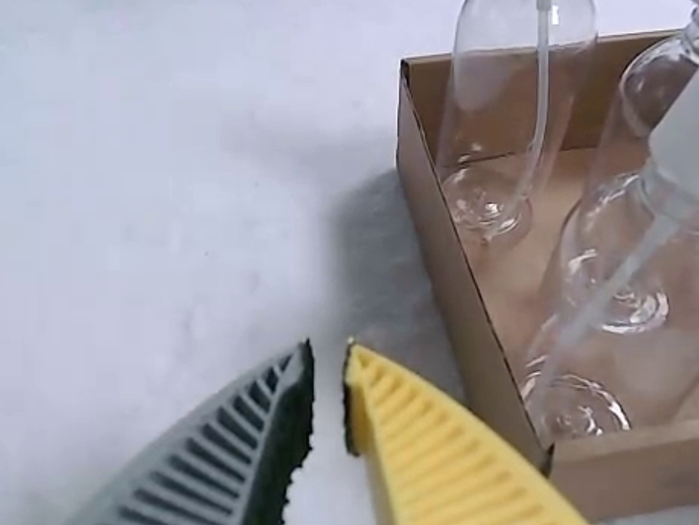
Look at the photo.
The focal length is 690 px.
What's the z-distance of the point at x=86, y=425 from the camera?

About 23.1 centimeters.

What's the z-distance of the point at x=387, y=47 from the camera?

About 36.0 centimeters.

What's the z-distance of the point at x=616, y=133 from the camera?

About 20.5 centimeters.

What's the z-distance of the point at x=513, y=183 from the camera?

About 26.4 centimeters.

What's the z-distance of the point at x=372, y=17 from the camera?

About 37.9 centimeters.

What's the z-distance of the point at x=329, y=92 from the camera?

About 33.8 centimeters.

